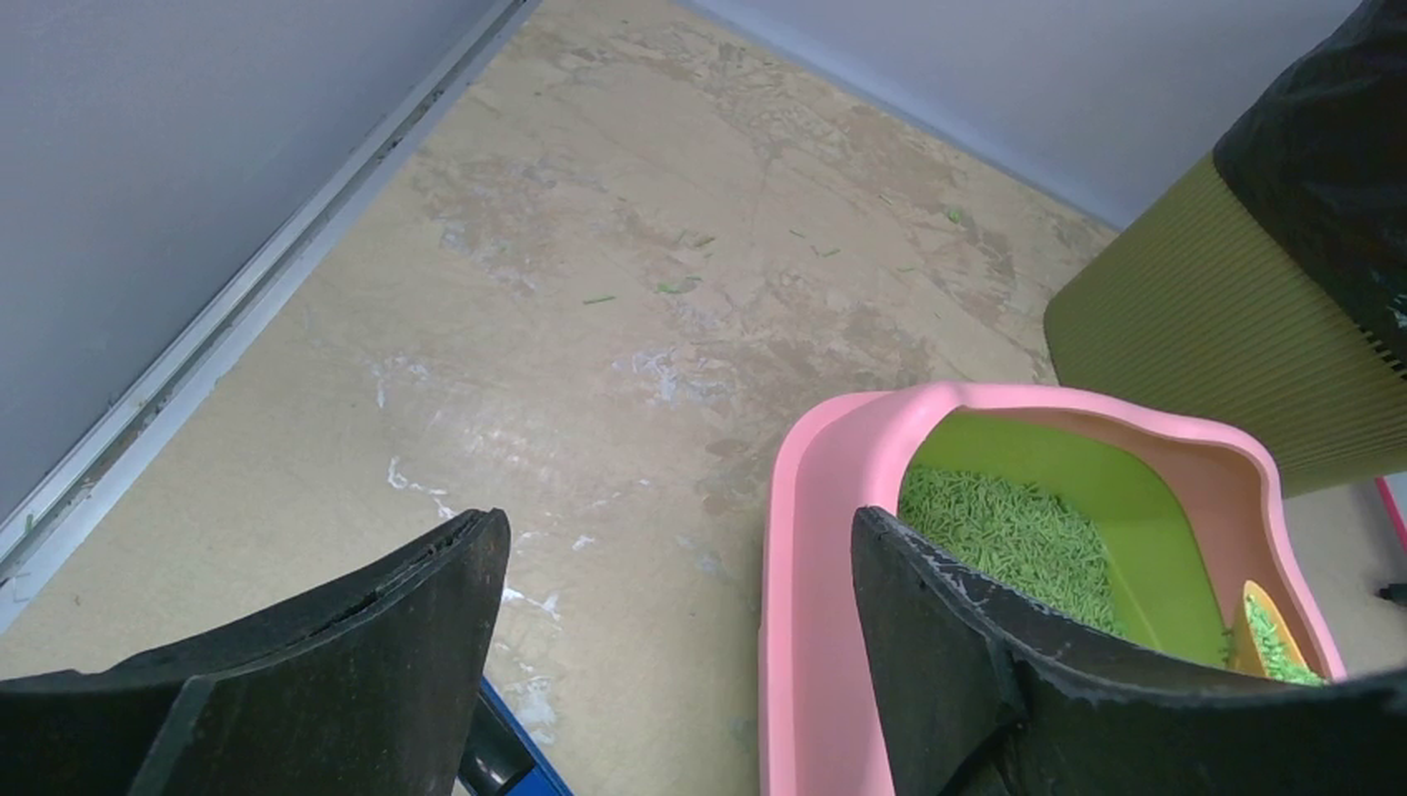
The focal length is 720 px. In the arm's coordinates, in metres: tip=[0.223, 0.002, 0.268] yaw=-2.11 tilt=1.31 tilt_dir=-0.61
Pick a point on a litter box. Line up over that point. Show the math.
Litter box: pixel (1165, 476)
Spot straight below the gripper: (562, 670)
Gap right in the image ~ 0.323 m
Gap up in the image ~ 0.105 m
Image right, in the arm's axes = (cos(yaw), sin(yaw)) = (cos(-2.11), sin(-2.11)) = (-0.513, -0.858)
Image up, in the arm's axes = (-sin(yaw), cos(yaw)) = (0.858, -0.513)
Move = gap right * image right + gap up * image up = 0.323 * (-0.513, -0.858) + 0.105 * (0.858, -0.513) = (-0.076, -0.331) m
New position = tip + move = (0.223, 0.002) + (-0.076, -0.331) = (0.147, -0.329) m
Length of the move = sqrt((-0.076)**2 + (-0.331)**2) = 0.340 m
Already lined up (within 0.02 m)? 0.340 >= 0.02, so no
